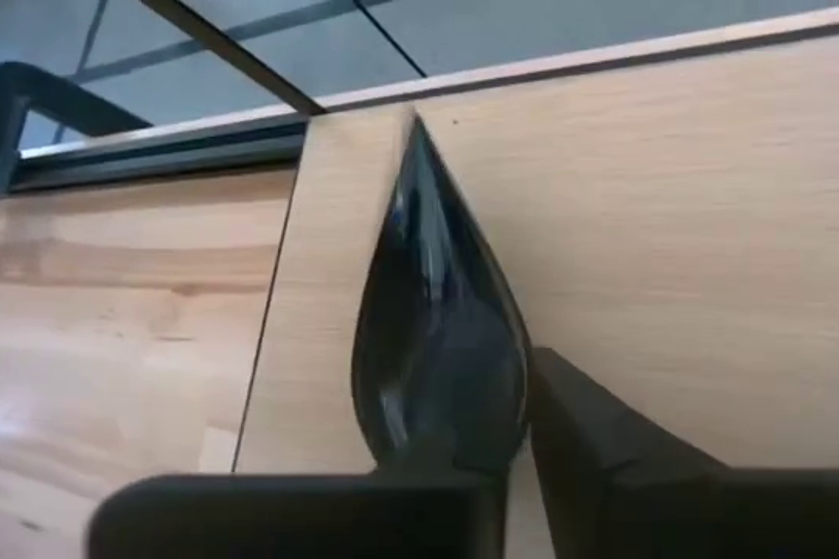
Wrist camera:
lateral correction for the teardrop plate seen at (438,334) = Left.
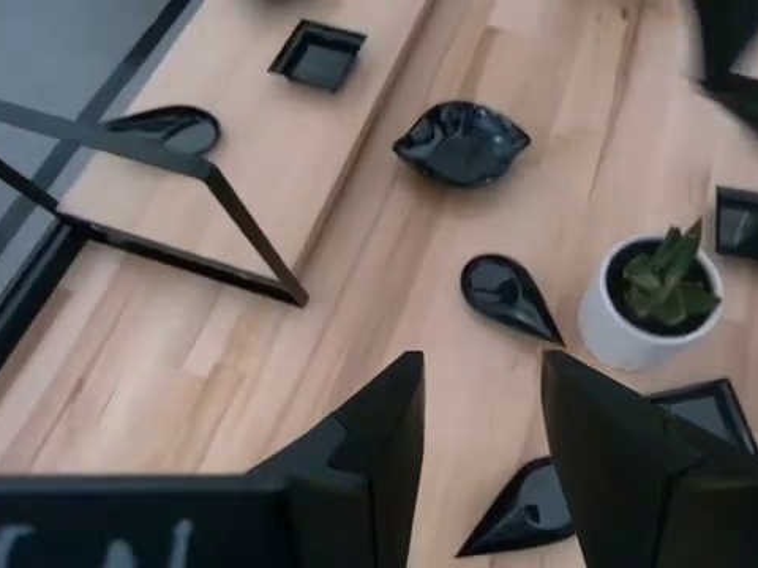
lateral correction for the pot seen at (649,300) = Right.
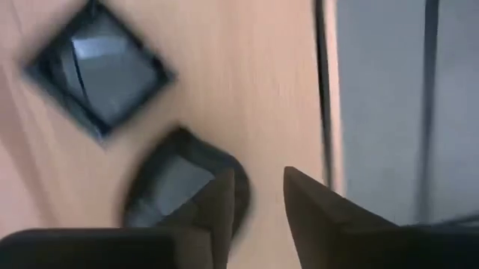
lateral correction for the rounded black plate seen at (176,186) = Left.
